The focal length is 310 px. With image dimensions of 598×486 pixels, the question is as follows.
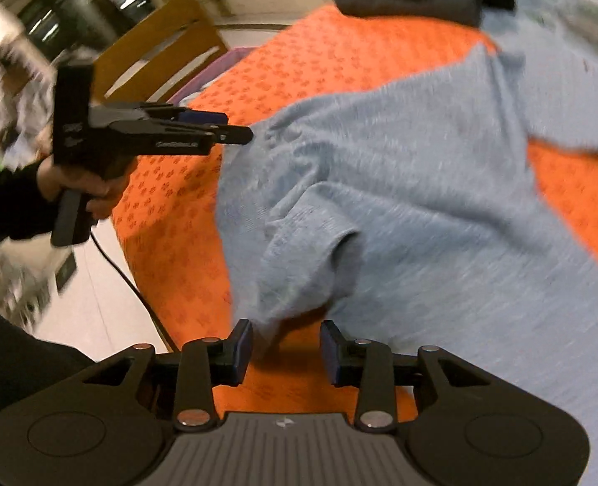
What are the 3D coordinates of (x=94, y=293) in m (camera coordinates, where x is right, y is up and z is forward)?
(-1.140, -0.274, 1.455)

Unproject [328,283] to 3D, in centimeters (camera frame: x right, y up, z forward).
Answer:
(1.7, -2.3, 18.0)

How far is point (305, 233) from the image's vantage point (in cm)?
18.8

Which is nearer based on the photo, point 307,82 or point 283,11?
point 307,82

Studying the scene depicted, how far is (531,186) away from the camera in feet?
0.571

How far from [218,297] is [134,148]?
13.8 cm

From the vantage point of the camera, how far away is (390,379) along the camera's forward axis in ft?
0.239

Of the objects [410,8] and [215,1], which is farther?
[215,1]

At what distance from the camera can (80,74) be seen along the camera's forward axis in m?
0.158

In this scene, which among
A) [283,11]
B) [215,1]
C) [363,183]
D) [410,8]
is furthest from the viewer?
[215,1]

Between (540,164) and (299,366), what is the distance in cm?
24.8

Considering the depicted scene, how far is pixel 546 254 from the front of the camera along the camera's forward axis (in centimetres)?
15.5

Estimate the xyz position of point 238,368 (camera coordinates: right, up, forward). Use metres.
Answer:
(-0.020, -0.041, 0.096)

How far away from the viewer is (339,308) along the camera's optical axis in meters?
0.198

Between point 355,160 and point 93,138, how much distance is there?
0.662 ft

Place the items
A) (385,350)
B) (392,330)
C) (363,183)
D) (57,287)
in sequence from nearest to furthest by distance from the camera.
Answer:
(385,350) < (392,330) < (363,183) < (57,287)

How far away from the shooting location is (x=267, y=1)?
2273mm

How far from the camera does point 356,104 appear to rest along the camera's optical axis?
0.851ft

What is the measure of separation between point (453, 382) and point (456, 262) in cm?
12.4

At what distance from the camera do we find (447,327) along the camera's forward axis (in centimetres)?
16.8

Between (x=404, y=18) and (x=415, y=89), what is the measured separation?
0.689ft

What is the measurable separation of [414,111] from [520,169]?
0.107 m

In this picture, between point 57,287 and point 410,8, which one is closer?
point 410,8
